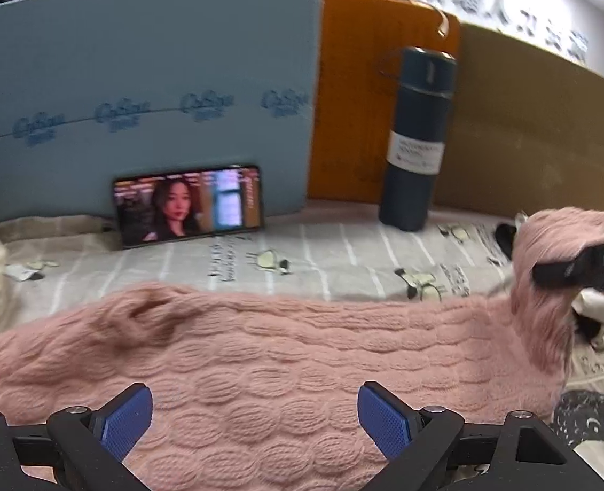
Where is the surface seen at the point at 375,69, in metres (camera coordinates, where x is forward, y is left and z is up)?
(0.475, -0.098, 0.227)

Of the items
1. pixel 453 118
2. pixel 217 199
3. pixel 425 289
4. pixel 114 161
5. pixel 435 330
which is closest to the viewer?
pixel 435 330

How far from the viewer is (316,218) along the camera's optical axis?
0.49 metres

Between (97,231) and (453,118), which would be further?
(453,118)

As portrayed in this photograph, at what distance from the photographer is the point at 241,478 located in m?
0.16

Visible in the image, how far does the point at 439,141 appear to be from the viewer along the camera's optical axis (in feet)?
1.46

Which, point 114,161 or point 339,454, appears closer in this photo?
point 339,454

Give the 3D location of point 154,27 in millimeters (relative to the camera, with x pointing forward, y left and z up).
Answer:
(331, 136, 218)

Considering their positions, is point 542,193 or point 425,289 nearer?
point 425,289

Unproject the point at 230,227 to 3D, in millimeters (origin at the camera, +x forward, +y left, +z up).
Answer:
(433, 78, 20)

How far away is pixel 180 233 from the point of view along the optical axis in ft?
1.35

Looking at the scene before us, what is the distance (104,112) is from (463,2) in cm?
465.3

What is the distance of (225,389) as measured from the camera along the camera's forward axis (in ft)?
0.64

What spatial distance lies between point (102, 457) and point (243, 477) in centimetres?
12.3

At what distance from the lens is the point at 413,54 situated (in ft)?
1.31

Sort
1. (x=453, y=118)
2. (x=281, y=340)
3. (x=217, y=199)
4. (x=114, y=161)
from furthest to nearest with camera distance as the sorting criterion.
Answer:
1. (x=453, y=118)
2. (x=217, y=199)
3. (x=114, y=161)
4. (x=281, y=340)

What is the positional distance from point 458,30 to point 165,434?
55.2cm

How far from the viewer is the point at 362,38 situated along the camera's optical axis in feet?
1.49

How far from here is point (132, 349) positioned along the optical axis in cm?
20.5

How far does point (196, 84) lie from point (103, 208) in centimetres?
16.4

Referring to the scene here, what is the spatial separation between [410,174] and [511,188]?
0.756ft

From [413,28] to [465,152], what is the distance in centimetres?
19.3

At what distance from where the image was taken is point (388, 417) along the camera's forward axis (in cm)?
10.9
